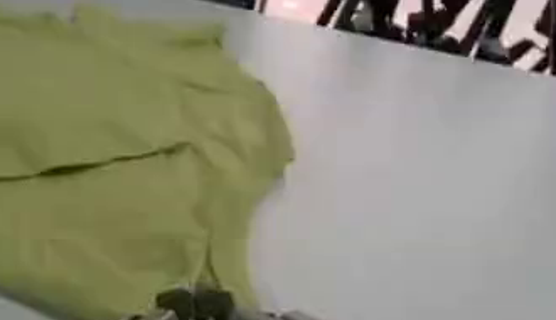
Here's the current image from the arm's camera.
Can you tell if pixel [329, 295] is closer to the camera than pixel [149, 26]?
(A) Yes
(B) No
A

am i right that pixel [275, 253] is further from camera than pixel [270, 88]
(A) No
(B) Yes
A

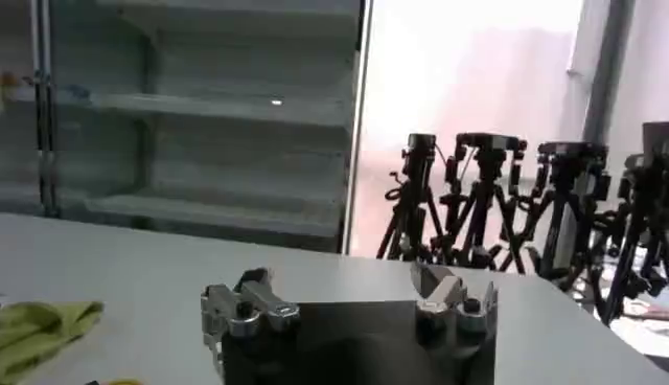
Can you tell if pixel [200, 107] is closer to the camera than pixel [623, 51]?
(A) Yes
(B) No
A

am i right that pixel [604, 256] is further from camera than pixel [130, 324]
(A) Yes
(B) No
A

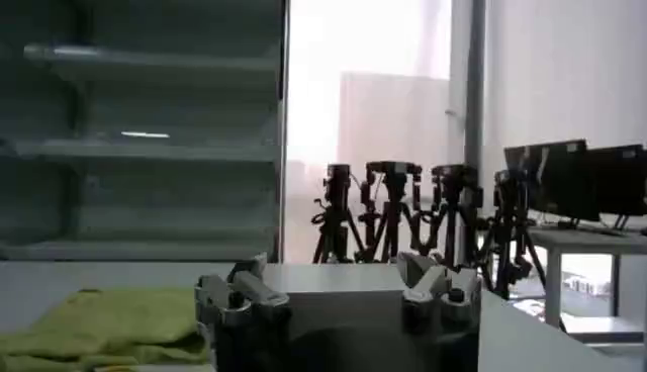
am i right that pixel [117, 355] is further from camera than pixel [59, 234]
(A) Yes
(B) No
B

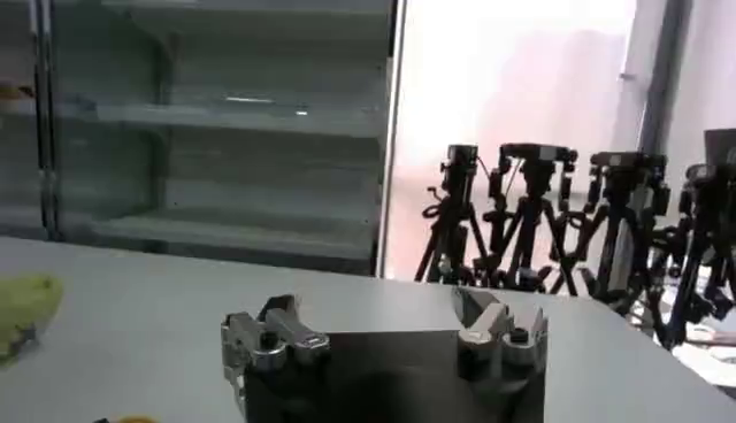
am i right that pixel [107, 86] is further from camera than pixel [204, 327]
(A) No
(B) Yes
B

